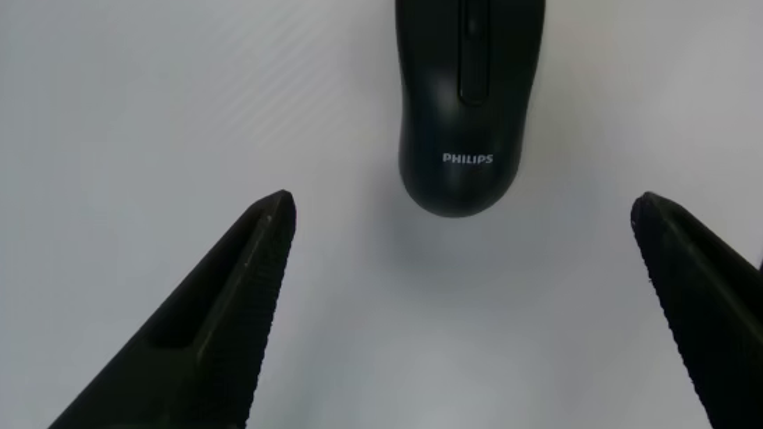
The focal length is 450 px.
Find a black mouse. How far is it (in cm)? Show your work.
Position in the image: (469, 14)
Edges: (403, 95), (528, 95)
Apparent size = 528 - 403 = 125 px
Actual size ≈ 5.0 cm
Depth = focal length × actual size / apparent size = 450 × 5.0 / 125 = 18.0 cm
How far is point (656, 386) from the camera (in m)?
0.277
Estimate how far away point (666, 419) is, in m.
0.287
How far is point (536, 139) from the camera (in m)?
0.216
